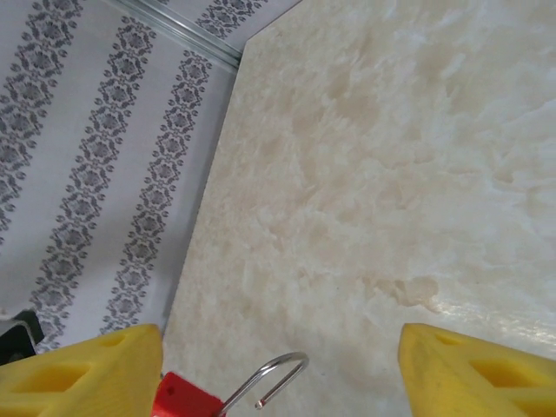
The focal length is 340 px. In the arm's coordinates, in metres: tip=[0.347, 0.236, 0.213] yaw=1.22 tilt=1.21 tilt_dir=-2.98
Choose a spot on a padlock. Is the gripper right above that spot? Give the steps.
Padlock: pixel (180, 399)
Spot straight below the gripper: (549, 369)
Gap right in the picture ~ -0.109 m
Gap up in the picture ~ -0.013 m
Picture right, in the arm's axes = (cos(yaw), sin(yaw)) = (cos(1.22), sin(1.22)) = (0.344, 0.939)
Picture up, in the arm's axes = (-sin(yaw), cos(yaw)) = (-0.939, 0.344)
Move = gap right * picture right + gap up * picture up = -0.109 * (0.344, 0.939) + (-0.013) * (-0.939, 0.344) = (-0.025, -0.107) m
Goal = tip + move = (0.347, 0.236) + (-0.025, -0.107) = (0.322, 0.129) m
Length of the move = sqrt((-0.025)**2 + (-0.107)**2) = 0.110 m
Lined up (within 0.02 m)? 0.110 >= 0.02, so no
